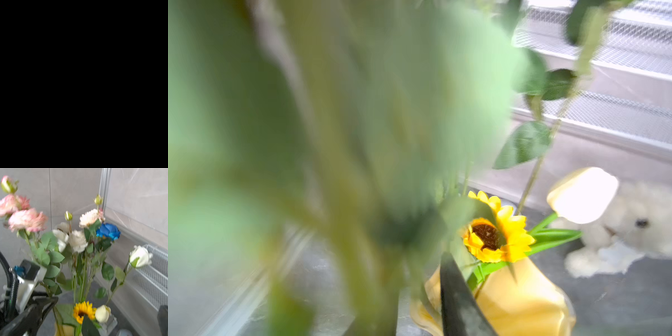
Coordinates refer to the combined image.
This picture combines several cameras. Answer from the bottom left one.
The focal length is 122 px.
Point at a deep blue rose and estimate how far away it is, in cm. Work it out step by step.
Position in the image: (108, 231)
Opposite edges: (98, 228), (120, 234)
Size in the image = sqrt((120 - 98)**2 + (234 - 228)**2) = 23 px
Actual size ~ 6.7 cm
Distance from the camera = focal length * actual size / size in the image = 122 * 6.7 / 23 = 35.5 cm
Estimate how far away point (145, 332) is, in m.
0.60
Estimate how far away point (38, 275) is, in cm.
25.9
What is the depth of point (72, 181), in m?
0.58
